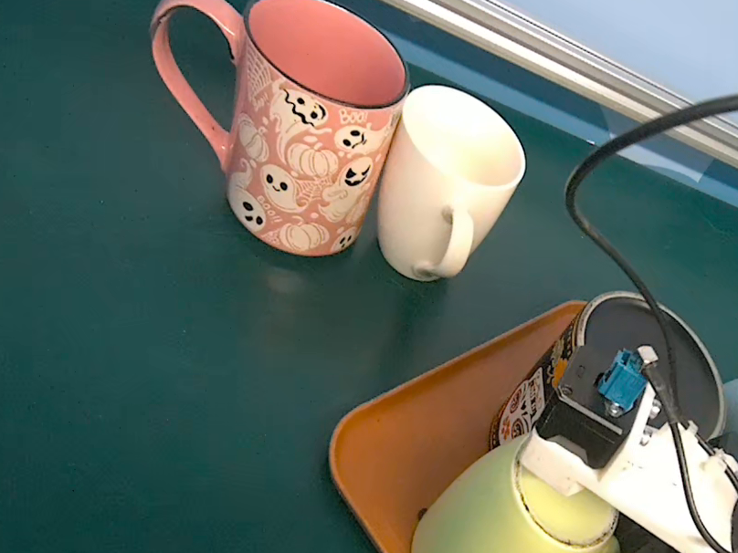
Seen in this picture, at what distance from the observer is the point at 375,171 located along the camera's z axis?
401 mm

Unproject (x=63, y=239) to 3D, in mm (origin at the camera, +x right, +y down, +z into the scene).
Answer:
(-154, -13, 401)

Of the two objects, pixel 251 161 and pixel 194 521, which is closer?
pixel 194 521

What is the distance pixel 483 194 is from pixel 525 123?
0.878 feet

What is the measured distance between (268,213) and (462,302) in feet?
0.453

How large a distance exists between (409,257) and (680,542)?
0.276 m

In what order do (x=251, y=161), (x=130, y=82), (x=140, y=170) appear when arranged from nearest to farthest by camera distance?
(x=251, y=161)
(x=140, y=170)
(x=130, y=82)

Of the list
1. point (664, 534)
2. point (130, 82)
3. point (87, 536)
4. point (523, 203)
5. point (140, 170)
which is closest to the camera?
point (664, 534)

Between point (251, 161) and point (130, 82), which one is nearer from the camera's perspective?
point (251, 161)

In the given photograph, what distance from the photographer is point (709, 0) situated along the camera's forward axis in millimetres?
545

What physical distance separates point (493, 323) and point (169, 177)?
22.3cm

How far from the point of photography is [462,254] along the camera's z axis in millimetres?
383

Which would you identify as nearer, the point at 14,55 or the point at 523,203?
the point at 14,55

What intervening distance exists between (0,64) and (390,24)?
27.6 cm

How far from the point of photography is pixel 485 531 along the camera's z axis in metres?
0.256

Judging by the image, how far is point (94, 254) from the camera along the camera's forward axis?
400 millimetres

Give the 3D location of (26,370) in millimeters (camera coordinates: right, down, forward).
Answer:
(-156, 46, 350)

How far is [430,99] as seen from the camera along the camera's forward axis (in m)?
0.416

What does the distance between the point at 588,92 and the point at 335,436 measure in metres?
0.389

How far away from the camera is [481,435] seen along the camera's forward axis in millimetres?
382

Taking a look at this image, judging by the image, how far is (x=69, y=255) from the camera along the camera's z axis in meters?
0.395

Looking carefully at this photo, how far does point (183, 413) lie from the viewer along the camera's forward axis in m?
0.352

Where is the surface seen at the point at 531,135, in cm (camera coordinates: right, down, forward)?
(16.1, -12.6, 60.5)
